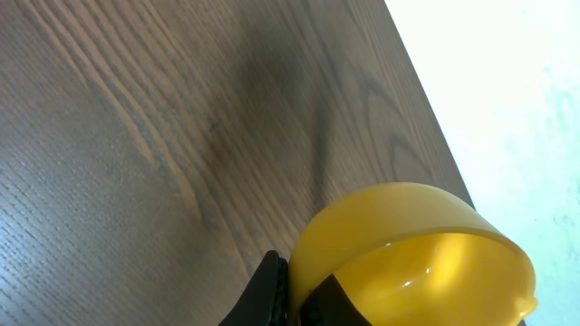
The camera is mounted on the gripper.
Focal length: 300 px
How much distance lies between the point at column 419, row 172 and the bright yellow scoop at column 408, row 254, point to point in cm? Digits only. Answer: 35.0
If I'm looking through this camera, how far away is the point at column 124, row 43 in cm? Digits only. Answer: 23.1
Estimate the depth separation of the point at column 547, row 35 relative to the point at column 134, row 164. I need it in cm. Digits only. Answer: 6.2
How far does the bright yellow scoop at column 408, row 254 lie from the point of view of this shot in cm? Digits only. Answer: 10.4
